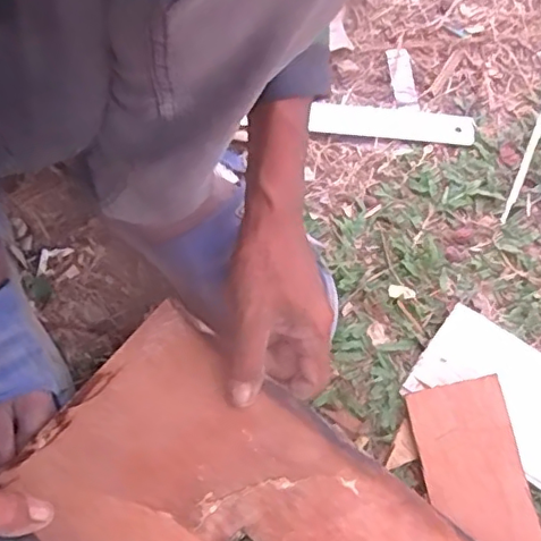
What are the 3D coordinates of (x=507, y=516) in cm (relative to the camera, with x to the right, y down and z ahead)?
(17.5, 18.3, 43.9)

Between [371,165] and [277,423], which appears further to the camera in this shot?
[371,165]

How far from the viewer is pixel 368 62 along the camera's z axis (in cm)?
69.6

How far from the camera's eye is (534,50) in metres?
0.685

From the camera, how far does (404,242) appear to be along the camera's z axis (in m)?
0.573

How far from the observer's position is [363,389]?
1.666 feet

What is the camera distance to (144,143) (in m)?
0.431

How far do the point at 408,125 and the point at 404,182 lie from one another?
0.265 ft

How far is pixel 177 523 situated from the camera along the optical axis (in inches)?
16.97

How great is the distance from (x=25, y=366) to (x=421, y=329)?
309 millimetres

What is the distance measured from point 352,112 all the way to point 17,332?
0.387 metres

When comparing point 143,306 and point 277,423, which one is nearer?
point 277,423

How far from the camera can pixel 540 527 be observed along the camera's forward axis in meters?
0.433

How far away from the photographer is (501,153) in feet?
2.035

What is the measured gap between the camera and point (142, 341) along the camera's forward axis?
485 millimetres

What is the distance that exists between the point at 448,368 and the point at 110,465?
26.6cm

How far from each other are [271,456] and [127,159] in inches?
8.95

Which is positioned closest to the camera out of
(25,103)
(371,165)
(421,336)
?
(25,103)

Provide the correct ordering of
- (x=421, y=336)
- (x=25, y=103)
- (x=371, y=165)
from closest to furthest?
(x=25, y=103) < (x=421, y=336) < (x=371, y=165)

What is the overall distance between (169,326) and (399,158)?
0.959ft

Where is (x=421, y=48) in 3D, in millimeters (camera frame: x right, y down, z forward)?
(170, -244, 698)

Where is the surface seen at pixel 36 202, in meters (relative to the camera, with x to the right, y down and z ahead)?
(-0.205, -0.059, 0.610)
